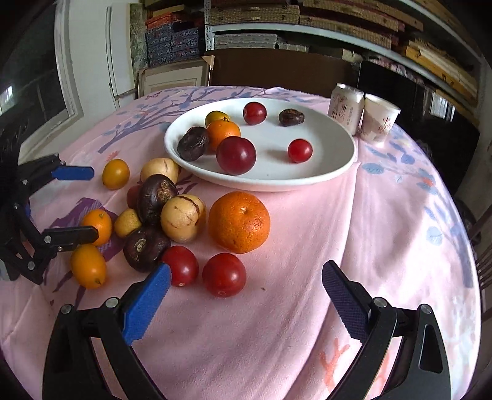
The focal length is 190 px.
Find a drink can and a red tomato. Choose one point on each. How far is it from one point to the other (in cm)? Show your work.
Drink can: at (344, 106), depth ≈ 26.0 cm
Red tomato: at (224, 274), depth ≈ 11.3 cm
Offset across the image ≈ 28.4 cm
Depth offset = 26.0 − 11.3 = 14.7 cm
Straight-line distance = √(offset across the image² + depth offset²) = √(28.4² + 14.7²) = 32.0 cm
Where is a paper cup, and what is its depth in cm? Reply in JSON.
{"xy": [379, 118], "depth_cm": 23.7}
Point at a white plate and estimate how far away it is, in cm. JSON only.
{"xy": [338, 145], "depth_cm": 22.9}
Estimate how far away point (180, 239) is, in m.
0.138
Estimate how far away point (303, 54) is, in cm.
74.0
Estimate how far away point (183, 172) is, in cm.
21.6
